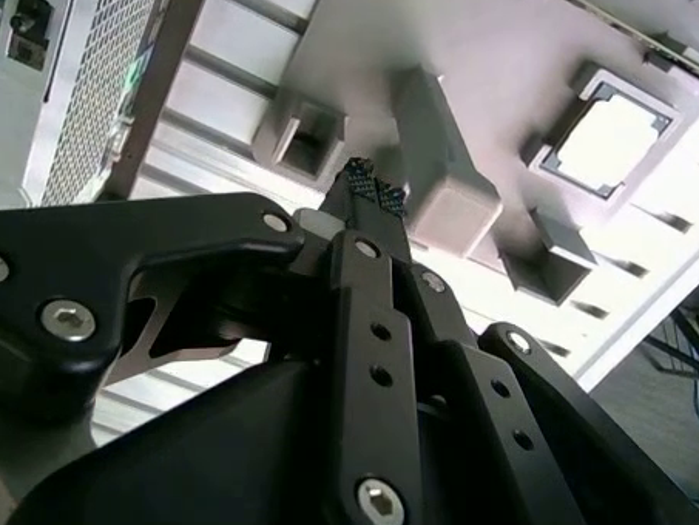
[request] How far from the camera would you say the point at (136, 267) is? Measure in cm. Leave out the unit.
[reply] 8.6
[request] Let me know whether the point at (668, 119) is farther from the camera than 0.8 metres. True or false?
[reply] false
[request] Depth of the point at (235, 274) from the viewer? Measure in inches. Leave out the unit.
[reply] 4.2
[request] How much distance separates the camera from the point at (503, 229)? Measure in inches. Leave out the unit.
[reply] 15.3
